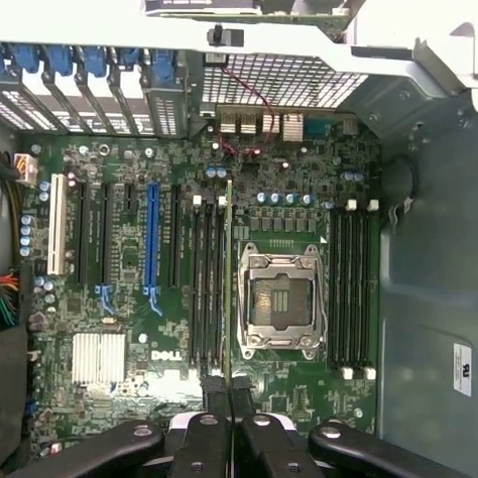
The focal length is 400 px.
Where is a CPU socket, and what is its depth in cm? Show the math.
Position in the image: (280, 317)
Edge pixels: (280, 348), (281, 254)
Size in pixels = sqrt((281 - 280)^2 + (348 - 254)^2) = 94 px
Actual size: about 8.3 cm
Distance from the camera = focal length * actual size / size in pixels = 400 * 8.3 / 94 = 35.3 cm
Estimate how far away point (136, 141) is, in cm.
35.4
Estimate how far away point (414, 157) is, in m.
0.307
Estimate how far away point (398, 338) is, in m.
0.328
